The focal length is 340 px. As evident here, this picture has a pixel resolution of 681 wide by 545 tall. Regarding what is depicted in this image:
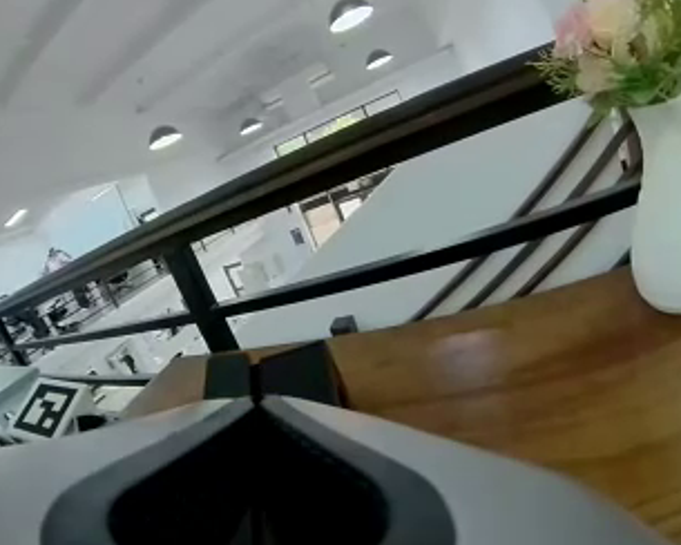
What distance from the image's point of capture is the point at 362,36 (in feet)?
15.152

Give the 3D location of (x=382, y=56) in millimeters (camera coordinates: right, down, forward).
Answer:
(805, -3414, 4881)

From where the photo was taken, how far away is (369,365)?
0.580 metres

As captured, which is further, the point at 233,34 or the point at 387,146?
the point at 233,34

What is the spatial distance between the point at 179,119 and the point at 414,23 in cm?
426.6

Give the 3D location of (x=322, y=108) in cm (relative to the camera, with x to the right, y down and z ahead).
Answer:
(-23.8, -289.2, 558.2)

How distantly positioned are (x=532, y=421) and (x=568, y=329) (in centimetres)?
17.8

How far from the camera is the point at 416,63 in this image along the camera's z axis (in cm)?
506.7

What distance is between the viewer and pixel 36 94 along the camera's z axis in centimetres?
338.9

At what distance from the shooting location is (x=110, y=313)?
5.023 m

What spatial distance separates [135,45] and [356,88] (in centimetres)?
364.5

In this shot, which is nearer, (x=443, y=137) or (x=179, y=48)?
(x=443, y=137)

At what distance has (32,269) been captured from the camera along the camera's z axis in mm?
4317

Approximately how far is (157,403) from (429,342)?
0.593 m

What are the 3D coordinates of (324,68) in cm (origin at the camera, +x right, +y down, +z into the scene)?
(-14.5, -330.4, 494.3)

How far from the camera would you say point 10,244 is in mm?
4012

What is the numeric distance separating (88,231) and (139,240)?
221.68 inches

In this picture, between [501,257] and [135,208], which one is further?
[135,208]

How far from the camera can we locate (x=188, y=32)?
380.2cm

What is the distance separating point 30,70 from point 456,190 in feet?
17.690

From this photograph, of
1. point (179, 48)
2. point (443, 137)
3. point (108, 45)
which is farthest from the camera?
point (179, 48)

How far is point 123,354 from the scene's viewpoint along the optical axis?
4363mm

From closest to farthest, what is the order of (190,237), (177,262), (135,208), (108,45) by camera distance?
(190,237) < (177,262) < (108,45) < (135,208)
